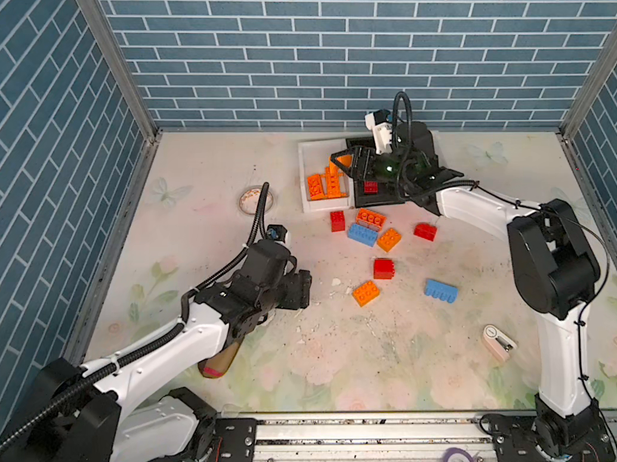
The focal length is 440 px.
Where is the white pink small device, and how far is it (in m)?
(497, 341), 0.848 m
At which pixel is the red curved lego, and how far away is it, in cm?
(420, 230), 100.5 cm
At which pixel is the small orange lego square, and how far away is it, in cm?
(389, 239), 99.3 cm
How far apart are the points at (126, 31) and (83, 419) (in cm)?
87.4
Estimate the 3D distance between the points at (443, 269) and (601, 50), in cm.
66.4
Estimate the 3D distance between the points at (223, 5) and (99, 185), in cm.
50.2
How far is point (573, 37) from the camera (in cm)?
104.9
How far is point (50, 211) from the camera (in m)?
0.84
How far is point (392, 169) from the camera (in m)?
0.84
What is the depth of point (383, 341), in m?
0.87
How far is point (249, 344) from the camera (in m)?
0.86
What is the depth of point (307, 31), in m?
1.03
